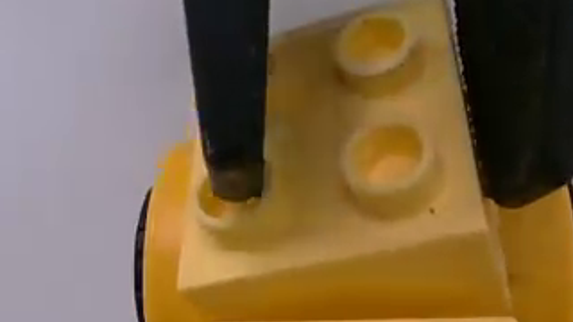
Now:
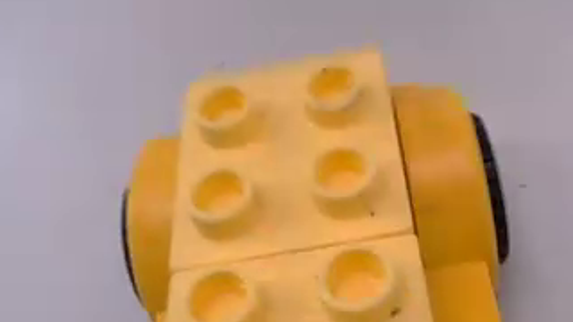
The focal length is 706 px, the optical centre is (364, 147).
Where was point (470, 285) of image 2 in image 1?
out of view
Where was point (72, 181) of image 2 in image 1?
[69, 169]
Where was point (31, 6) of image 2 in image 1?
out of view
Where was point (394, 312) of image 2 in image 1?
out of view
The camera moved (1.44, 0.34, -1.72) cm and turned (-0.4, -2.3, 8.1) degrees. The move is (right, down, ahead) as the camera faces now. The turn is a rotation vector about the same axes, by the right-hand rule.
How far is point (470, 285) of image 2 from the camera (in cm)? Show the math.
Match in image 1: out of view, so can't triangulate
Depth ≈ 10.1 cm
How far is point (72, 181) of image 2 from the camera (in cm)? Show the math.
Match in image 1: (69, 169)
Lens distortion: small
Without the rotation = (69, 169) rotated by (0.4, 2.3, -8.1) degrees = (107, 202)
Disparity in x = 107 - 72 = 35 px
Pixels from centre = 107 - 364 = -257 px
Depth = (focal length × move right - pixels from centre × move ahead) / disparity = (706 × 1.44 - (-257) × (-1.72)) / 35 = (1016.64 - 442.04) / 35 = 574.6 / 35 = 16.4 cm
